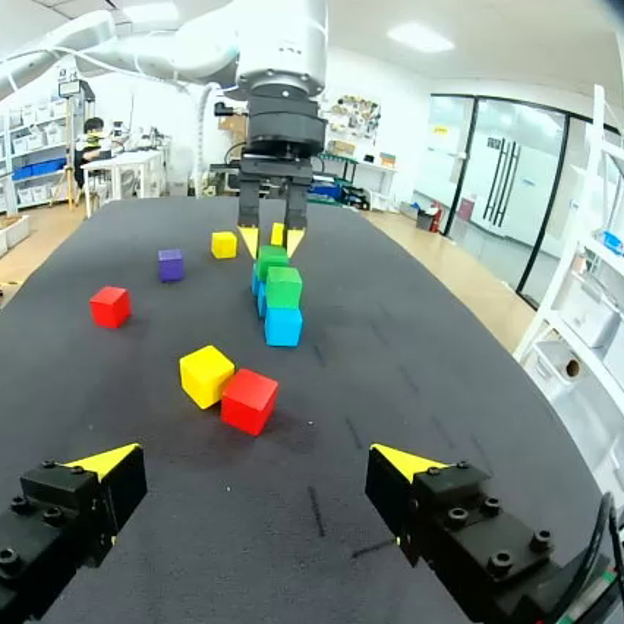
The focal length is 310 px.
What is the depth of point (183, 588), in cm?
12.3
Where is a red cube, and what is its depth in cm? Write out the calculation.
Pixel: (249, 394)
Edges: (237, 426), (259, 375)
Span in the image = √((259 − 237)² + (426 − 375)²) = 56 px
Real span ≈ 3.9 cm
Distance = focal length × real span / span in the image = 310 × 3.9 / 56 = 21.6 cm
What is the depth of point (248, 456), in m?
0.20
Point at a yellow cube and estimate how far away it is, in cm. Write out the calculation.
Pixel: (207, 369)
Edges: (187, 392), (224, 356)
Span in the image = √((224 − 187)² + (392 − 356)²) = 52 px
Real span ≈ 3.8 cm
Distance = focal length × real span / span in the image = 310 × 3.8 / 52 = 22.7 cm
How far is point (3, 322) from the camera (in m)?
0.27
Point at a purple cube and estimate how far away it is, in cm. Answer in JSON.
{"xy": [167, 257], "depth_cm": 35.8}
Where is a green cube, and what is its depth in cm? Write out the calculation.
Pixel: (284, 284)
Edges: (284, 267), (284, 308)
Span in the image = 308 − 267 = 41 px
Real span ≈ 4.0 cm
Distance = focal length × real span / span in the image = 310 × 4.0 / 41 = 30.2 cm
